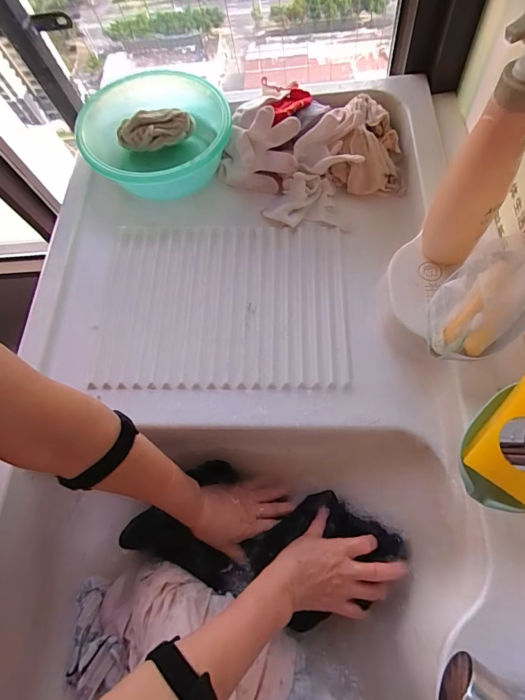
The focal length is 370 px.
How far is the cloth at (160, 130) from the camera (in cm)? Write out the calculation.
Opposite edges: (116, 132), (194, 128)
Real size ~ 12.4 cm
Apparent size = sqrt((194 - 116)**2 + (132 - 128)**2) = 78 px
Depth = focal length * real size / apparent size = 370 * 12.4 / 78 = 58.8 cm
